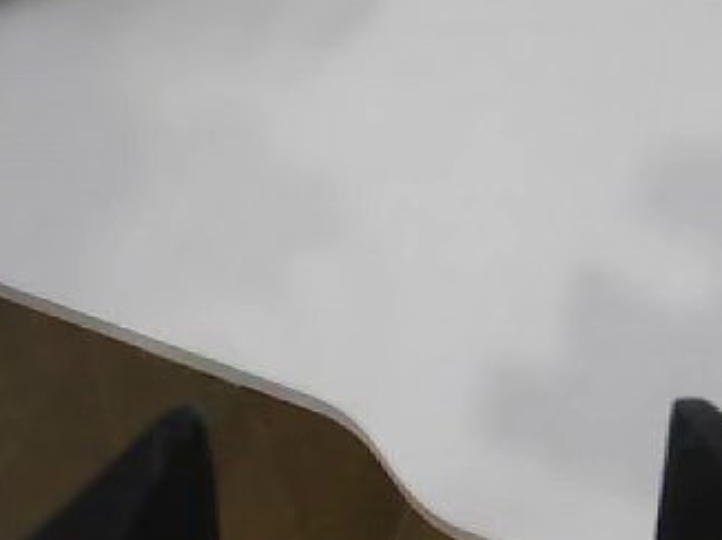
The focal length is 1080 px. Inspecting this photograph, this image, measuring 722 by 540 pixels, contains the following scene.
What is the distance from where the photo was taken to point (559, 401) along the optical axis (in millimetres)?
376

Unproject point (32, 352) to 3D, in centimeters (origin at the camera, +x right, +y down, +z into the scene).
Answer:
(-34.6, 8.7, 118.5)

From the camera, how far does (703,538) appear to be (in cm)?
9.9

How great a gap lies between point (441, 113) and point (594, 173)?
0.067 m

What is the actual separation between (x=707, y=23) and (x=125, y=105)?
245mm

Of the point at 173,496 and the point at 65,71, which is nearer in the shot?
the point at 173,496

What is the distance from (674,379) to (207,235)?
0.183 metres

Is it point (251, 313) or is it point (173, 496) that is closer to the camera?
point (173, 496)

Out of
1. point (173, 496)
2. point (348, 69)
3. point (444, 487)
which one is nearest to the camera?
point (173, 496)

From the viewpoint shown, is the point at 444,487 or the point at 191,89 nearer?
the point at 444,487

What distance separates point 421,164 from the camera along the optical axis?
428 millimetres

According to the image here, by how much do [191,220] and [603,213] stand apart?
15.9cm

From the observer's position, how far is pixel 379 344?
15.52 inches

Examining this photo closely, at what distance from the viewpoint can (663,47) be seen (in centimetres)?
44.2

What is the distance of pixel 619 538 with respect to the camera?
352 millimetres

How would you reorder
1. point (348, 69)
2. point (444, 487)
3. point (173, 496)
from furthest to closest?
1. point (348, 69)
2. point (444, 487)
3. point (173, 496)

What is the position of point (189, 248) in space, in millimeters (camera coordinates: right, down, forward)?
(-65, -8, 422)

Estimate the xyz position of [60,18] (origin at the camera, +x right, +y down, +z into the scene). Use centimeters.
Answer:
(-13.0, -10.9, 48.4)

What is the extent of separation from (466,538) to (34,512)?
2.734 feet

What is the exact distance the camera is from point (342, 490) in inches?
42.69

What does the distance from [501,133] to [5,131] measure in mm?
203

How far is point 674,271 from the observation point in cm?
39.4

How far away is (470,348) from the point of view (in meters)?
0.389
